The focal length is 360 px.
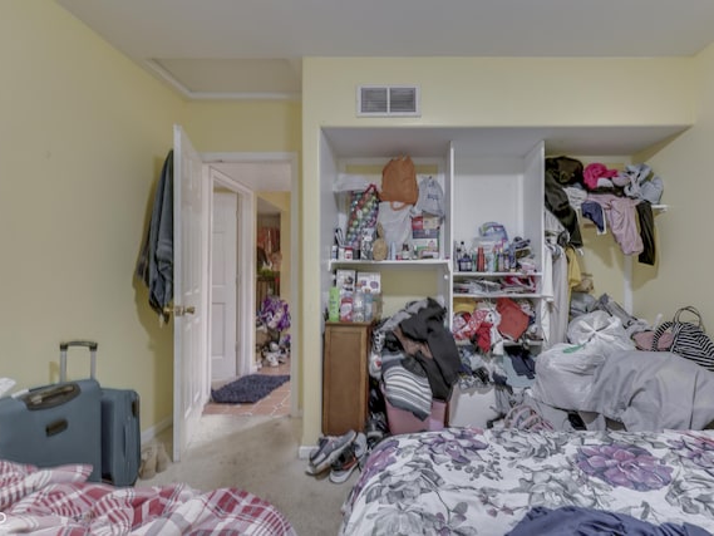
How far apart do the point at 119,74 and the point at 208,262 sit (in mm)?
1513

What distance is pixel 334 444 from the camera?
2.20 metres

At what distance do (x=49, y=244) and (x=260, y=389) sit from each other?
231 centimetres

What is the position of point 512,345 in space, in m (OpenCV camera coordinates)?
(1.17, 0.59, 2.67)

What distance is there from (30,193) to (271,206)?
3.69 metres

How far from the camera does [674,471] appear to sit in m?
1.15

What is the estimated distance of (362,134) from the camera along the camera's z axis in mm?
2434

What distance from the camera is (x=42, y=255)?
1.84 metres

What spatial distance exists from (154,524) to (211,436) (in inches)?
81.8

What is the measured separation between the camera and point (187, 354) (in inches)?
99.3

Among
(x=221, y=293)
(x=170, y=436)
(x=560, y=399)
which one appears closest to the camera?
(x=560, y=399)

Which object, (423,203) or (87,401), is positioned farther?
(423,203)

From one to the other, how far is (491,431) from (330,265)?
1.53 meters

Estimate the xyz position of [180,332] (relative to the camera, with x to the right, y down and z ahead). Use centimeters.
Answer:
(-111, 40, 233)

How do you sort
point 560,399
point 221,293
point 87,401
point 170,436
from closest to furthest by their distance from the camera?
point 87,401, point 560,399, point 170,436, point 221,293

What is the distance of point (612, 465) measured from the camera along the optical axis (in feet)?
3.95

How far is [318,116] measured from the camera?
2295mm

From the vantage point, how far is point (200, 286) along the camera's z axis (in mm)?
2958

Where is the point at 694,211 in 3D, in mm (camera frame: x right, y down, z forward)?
(2095, -350, 2146)

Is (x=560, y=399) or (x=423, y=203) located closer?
(x=560, y=399)

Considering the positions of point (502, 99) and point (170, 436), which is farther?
point (170, 436)

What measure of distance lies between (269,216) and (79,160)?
376 centimetres

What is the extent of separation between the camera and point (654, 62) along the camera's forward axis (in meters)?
2.16
